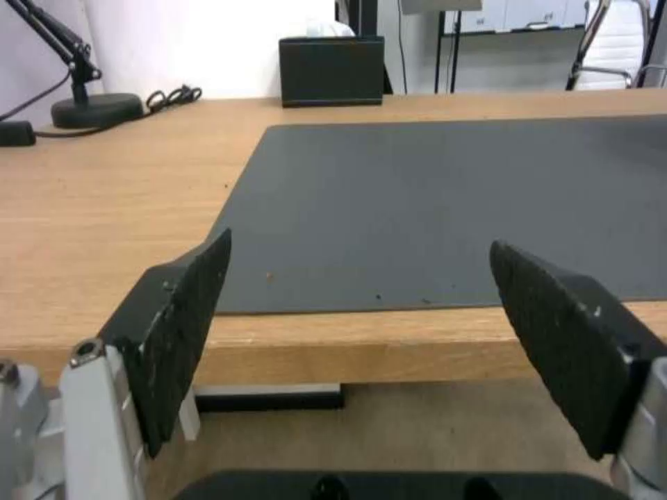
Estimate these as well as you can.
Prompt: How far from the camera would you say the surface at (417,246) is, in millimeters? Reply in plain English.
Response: Looking through the camera, the surface at (417,246) is about 245 millimeters away.

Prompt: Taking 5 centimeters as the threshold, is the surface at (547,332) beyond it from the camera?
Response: yep

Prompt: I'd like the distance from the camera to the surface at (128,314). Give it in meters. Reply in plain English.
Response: The camera is separated from the surface at (128,314) by 0.082 meters.

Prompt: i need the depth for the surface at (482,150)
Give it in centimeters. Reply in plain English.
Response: The z-distance from the camera to the surface at (482,150) is 41.3 centimeters.

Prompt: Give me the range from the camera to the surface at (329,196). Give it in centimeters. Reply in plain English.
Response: The range from the camera to the surface at (329,196) is 31.7 centimeters.

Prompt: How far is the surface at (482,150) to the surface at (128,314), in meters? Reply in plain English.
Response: The distance separating the surface at (482,150) and the surface at (128,314) is roughly 0.418 meters.

